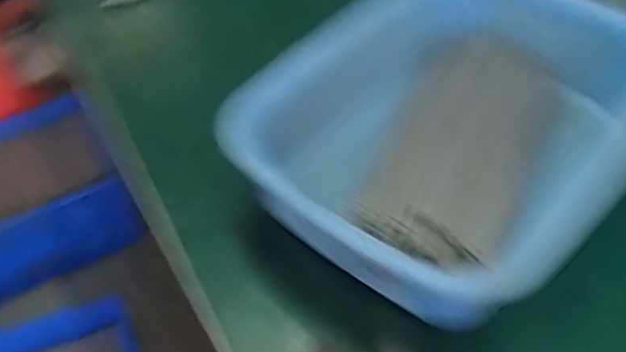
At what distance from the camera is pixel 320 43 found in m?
0.524

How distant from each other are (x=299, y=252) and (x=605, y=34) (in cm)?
31.9

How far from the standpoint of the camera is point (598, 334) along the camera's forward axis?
0.530 metres

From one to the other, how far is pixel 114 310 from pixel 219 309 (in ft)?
2.330

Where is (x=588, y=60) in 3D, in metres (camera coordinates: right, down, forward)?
(0.236, -0.098, 0.540)

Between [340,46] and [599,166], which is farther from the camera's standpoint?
[340,46]

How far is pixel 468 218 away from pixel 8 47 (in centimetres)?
114.3

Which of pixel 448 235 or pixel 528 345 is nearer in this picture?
pixel 448 235

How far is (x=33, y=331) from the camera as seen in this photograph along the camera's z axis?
3.703 feet

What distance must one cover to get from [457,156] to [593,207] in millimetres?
116

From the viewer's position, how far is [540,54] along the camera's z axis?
557 mm

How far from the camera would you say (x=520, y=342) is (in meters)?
0.545

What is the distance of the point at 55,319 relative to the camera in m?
1.144

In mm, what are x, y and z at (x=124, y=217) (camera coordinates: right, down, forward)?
(-377, 83, 1280)

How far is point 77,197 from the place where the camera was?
1.184 meters

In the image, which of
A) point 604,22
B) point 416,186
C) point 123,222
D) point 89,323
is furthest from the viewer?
point 123,222

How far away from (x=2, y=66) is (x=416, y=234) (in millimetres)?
1142

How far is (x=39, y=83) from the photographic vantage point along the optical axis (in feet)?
4.614

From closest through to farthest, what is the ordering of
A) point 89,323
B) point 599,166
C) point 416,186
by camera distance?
point 599,166 < point 416,186 < point 89,323

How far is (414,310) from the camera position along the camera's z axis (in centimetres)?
44.8

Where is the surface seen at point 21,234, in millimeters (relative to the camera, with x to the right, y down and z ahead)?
(-526, 107, 1159)

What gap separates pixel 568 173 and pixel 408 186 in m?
0.114

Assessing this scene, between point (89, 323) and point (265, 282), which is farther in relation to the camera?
point (89, 323)
